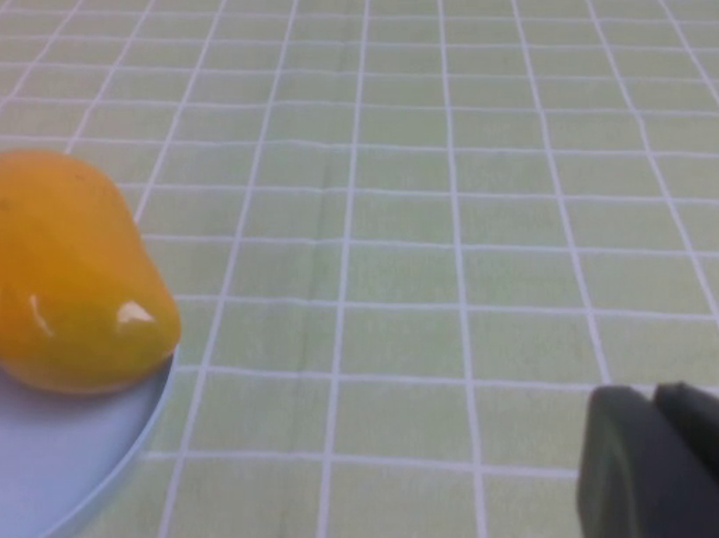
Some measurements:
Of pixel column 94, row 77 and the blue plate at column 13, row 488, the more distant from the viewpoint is pixel column 94, row 77.
